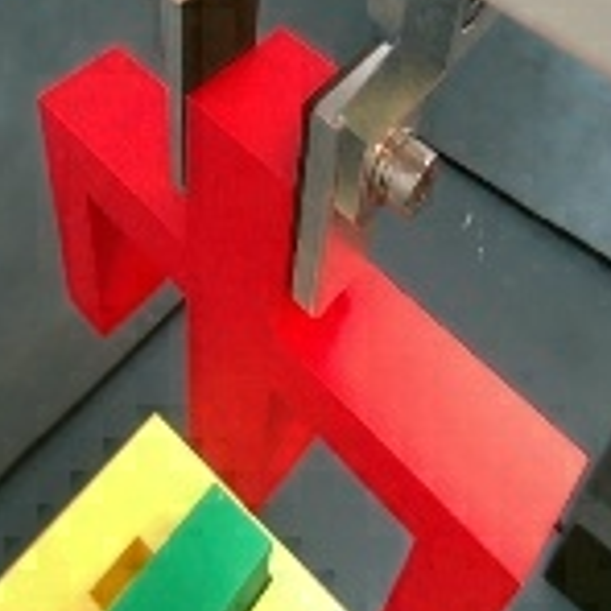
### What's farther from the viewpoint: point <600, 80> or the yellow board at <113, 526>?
point <600, 80>

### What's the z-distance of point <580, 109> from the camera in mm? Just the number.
570

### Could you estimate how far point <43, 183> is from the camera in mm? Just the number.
404

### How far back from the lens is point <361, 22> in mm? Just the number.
624

